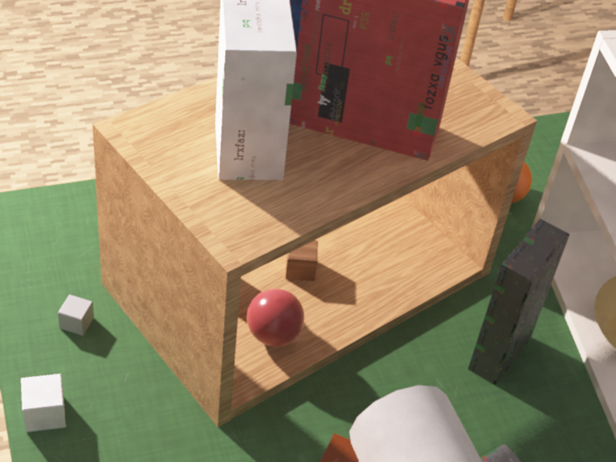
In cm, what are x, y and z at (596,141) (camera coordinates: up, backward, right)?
(11.0, -136.7, 35.4)

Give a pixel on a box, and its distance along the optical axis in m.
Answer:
[254,88], 1.056 m

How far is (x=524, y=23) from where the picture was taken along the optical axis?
11.004ft

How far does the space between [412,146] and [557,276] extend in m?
0.354

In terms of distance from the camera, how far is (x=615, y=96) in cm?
131.7

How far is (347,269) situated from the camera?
1394mm

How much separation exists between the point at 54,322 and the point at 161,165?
28.6 cm

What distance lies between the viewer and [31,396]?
1188 mm

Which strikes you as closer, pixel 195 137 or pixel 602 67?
pixel 195 137

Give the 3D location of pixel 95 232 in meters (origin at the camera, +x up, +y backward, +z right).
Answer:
(-0.002, -1.421, -0.271)

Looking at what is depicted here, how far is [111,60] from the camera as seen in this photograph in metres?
3.044

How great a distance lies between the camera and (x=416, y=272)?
1.401 m

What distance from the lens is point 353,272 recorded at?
1.392 meters

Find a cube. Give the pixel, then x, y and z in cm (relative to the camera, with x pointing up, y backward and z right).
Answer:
(302,262), at (-3.9, -135.1, -0.6)

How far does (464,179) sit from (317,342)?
10.79 inches

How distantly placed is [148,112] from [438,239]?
0.443m

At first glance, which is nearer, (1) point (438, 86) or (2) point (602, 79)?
(1) point (438, 86)

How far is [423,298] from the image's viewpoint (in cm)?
137.3

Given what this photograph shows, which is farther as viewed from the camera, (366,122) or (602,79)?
(602,79)
